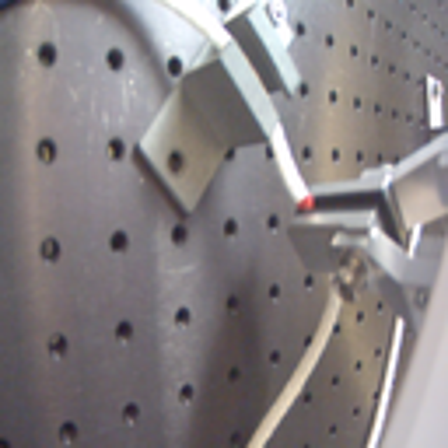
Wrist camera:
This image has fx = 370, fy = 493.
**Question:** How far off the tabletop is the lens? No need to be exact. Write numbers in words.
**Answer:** One hundred twenty-two millimetres.

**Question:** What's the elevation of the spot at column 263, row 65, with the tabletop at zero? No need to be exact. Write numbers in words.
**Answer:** Twenty-one millimetres.

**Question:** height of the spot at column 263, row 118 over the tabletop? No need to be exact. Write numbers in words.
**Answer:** Twenty-eight millimetres.

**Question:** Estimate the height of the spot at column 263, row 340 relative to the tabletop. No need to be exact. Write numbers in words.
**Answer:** Zero millimetres.

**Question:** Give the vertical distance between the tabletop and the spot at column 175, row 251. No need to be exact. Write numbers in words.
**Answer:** Zero millimetres.

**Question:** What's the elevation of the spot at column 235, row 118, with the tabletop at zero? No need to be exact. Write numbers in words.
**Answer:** Nineteen millimetres.

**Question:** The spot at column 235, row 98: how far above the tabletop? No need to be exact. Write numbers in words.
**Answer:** Twenty-four millimetres.

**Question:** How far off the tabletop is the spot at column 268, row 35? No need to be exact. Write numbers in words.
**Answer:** Twenty-eight millimetres.

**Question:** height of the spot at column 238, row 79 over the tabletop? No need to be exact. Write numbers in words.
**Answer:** Twenty-eight millimetres.

